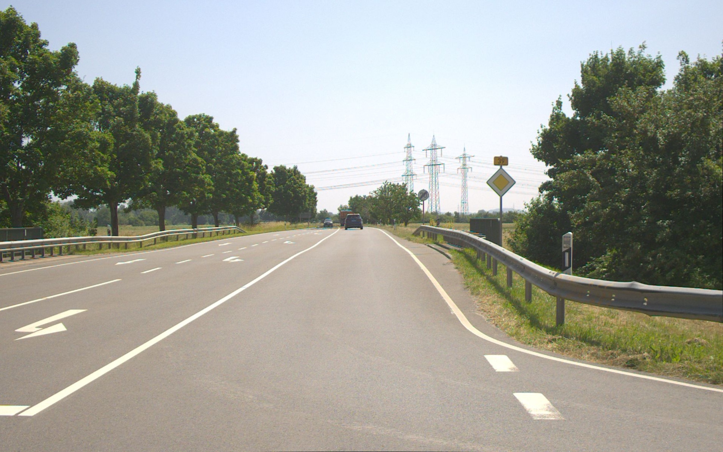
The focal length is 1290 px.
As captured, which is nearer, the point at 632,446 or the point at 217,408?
the point at 632,446

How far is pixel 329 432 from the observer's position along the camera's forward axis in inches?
363

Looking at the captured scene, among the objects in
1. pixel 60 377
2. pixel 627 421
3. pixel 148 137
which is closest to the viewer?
pixel 627 421

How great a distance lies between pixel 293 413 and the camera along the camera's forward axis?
10.1 meters

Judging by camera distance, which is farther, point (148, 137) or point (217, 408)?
point (148, 137)

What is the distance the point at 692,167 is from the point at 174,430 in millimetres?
30743

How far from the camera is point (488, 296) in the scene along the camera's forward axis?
911 inches

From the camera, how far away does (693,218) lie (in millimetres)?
36839

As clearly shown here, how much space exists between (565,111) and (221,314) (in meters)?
39.2

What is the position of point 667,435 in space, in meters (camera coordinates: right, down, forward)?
(2.20, 1.51, 9.19)

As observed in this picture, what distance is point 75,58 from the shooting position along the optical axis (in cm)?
5137

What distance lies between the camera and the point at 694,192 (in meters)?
35.3

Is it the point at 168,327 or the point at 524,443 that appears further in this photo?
the point at 168,327

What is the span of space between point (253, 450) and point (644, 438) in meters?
2.73

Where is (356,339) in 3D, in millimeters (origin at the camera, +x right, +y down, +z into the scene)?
(-36, 1445, 15869)

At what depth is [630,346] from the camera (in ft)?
46.4

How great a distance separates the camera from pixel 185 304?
2130 cm

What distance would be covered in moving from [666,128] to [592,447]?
30341 mm

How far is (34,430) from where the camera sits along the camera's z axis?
918 centimetres

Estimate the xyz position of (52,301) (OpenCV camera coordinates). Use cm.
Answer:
(-536, 138, 2253)

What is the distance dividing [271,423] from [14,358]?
5.05 meters

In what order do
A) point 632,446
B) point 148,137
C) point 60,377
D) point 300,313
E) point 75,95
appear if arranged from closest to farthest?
point 632,446 < point 60,377 < point 300,313 < point 75,95 < point 148,137

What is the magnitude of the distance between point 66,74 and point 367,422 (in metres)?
43.6
